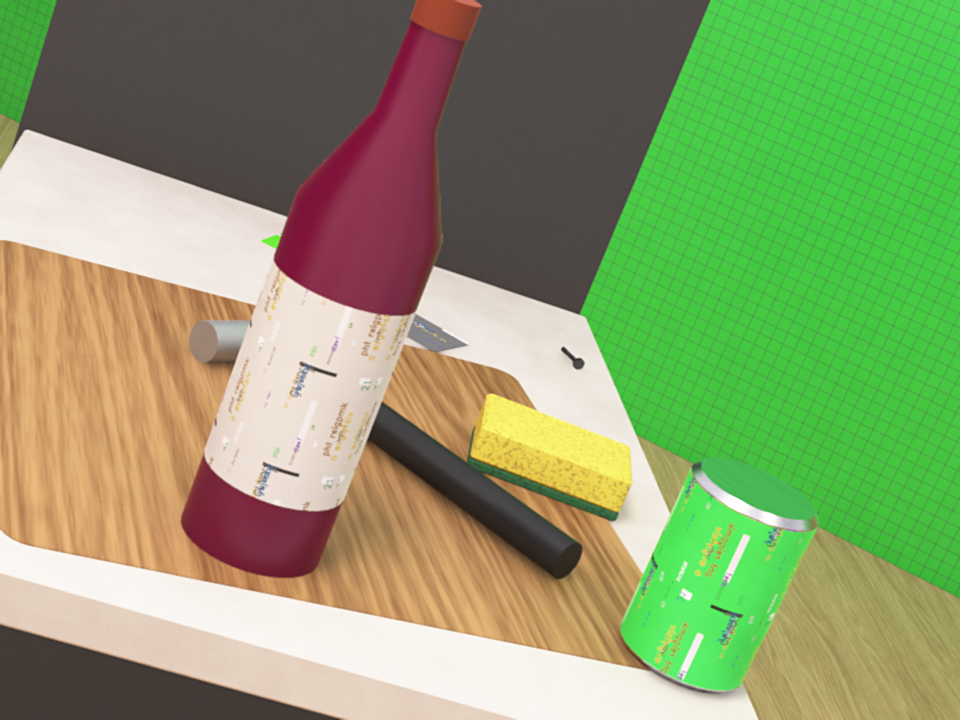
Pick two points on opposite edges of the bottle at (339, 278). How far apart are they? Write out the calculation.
True size ≈ 7.4 cm
Edge pixels: (274, 255), (417, 306)
Apparent size = √((417 - 274)² + (306 - 255)²) = 152 px
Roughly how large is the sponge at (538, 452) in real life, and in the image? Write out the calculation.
True size ≈ 10.6 cm
Edge pixels: (474, 428), (630, 487)
Apparent size = √((630 - 474)² + (487 - 428)²) = 167 px
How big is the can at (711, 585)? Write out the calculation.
True size ≈ 12.5 cm
Edge pixels: (666, 679), (766, 472)
Apparent size = √((766 - 666)² + (679 - 472)²) = 230 px
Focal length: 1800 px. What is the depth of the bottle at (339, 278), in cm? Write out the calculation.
Depth = focal length × true size / apparent size = 1800 × 7.4 / 152 = 87.6 cm
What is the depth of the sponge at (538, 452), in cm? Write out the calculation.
Depth = focal length × true size / apparent size = 1800 × 10.6 / 167 = 114.3 cm
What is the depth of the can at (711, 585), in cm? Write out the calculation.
Depth = focal length × true size / apparent size = 1800 × 12.5 / 230 = 97.8 cm
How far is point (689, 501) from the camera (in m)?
0.96
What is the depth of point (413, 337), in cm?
134.2
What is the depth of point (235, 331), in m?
1.15
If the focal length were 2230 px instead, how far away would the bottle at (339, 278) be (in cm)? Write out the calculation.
Depth = focal length × true size / apparent size = 2230 × 7.4 / 152 = 108.6 cm
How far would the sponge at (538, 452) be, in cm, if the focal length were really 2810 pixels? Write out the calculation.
Depth = focal length × true size / apparent size = 2810 × 10.6 / 167 = 178.4 cm
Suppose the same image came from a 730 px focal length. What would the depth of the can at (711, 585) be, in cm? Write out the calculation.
Depth = focal length × true size / apparent size = 730 × 12.5 / 230 = 39.7 cm
